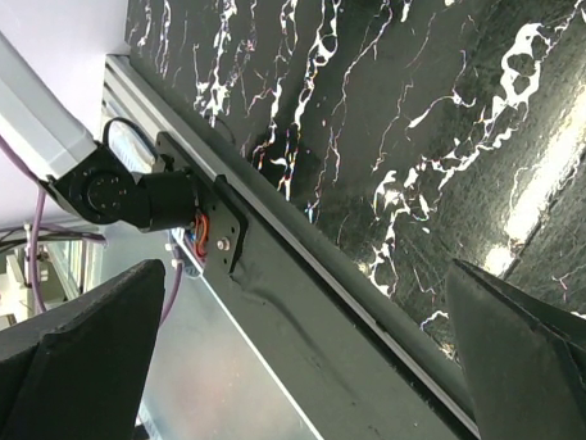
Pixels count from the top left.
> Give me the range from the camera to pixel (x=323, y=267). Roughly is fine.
Around 428 mm.
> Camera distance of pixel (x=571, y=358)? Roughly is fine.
78 mm from the camera.
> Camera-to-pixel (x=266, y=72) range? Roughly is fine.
Somewhere near 439 mm.
